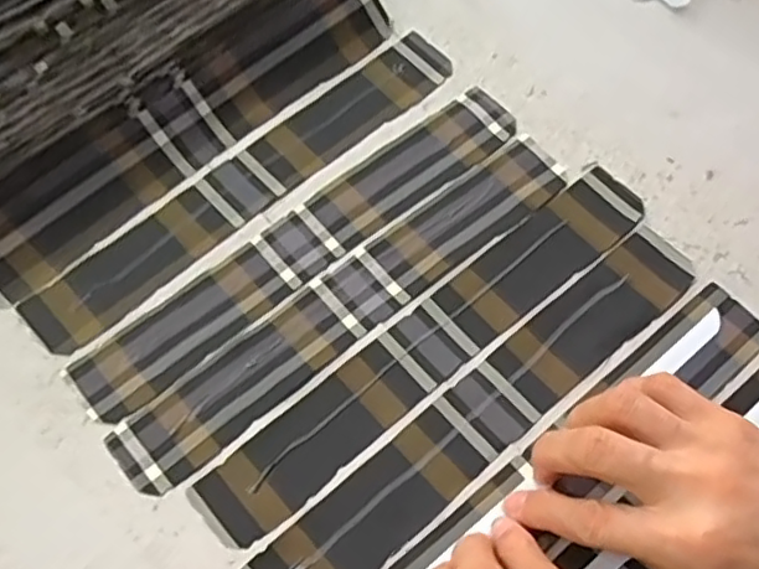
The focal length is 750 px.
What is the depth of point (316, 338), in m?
0.366
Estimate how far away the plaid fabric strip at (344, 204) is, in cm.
38.1
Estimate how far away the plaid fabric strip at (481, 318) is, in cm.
35.8
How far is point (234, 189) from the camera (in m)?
0.393
